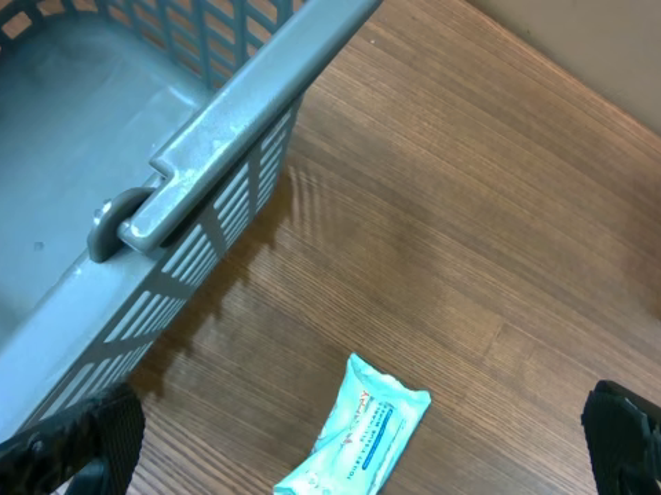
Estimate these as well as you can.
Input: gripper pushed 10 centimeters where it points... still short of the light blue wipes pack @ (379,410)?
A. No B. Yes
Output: B
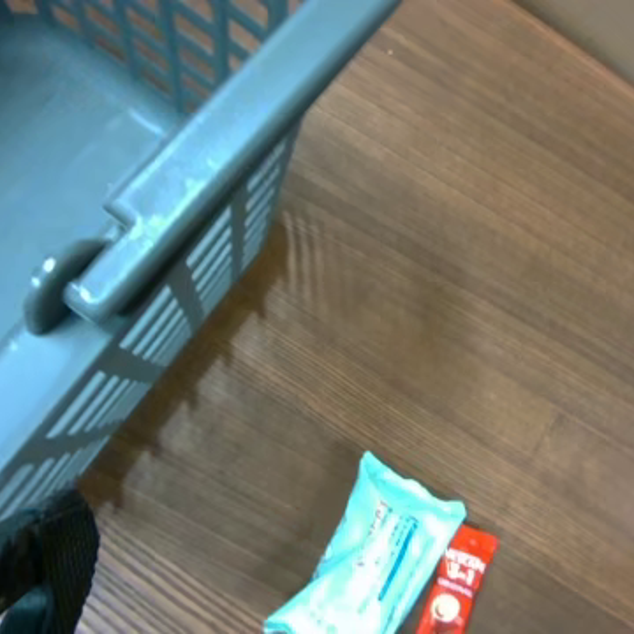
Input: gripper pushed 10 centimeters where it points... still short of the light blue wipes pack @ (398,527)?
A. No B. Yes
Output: B
